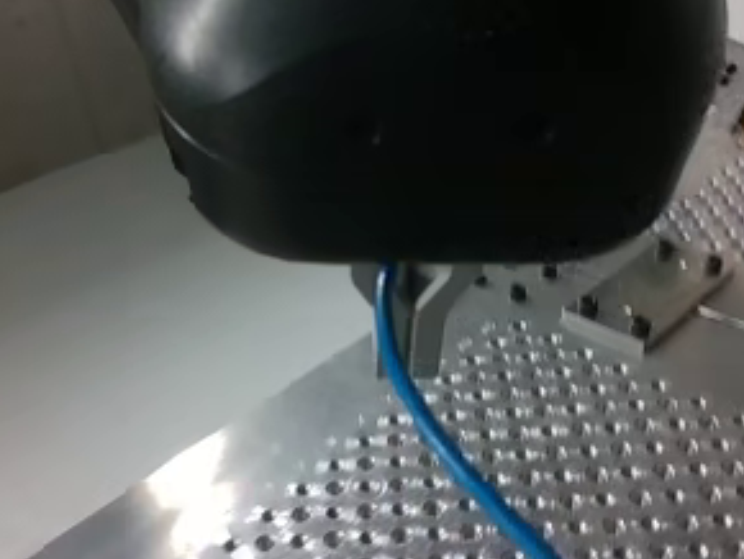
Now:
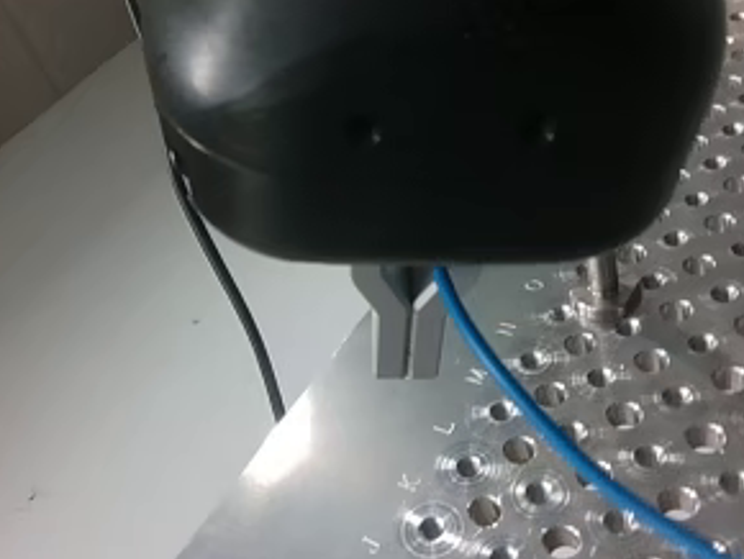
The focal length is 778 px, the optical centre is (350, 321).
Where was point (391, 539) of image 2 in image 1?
out of view
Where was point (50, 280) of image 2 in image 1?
[10, 326]
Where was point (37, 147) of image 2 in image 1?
[58, 191]
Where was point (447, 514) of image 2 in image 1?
out of view
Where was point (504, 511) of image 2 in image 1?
out of view
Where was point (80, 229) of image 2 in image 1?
[59, 284]
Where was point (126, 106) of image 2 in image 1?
[152, 177]
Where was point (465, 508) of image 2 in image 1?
out of view
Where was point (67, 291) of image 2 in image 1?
[21, 341]
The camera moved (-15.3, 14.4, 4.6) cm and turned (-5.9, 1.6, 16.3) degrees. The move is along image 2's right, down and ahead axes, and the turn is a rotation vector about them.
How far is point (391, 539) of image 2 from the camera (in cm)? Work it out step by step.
Match in image 1: out of view, so can't triangulate
Depth by eye ≈ 19.9 cm
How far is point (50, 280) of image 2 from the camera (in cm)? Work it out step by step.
Match in image 1: (10, 326)
Lens distortion: small
Corrected for the turn = (10, 326) rotated by (5.9, -1.6, -16.3) degrees = (-11, 346)
Shift in y = 346 − 280 = 66 px
Pixels from centre = 346 − 321 = 25 px
Depth = (focal length × move down − pixels from centre × move ahead) ÷ shift = (778 × 14.4 − 25 × 4.6) ÷ 66 = (11203.2 − 115) ÷ 66 = 11088.2 ÷ 66 = 168.0 cm
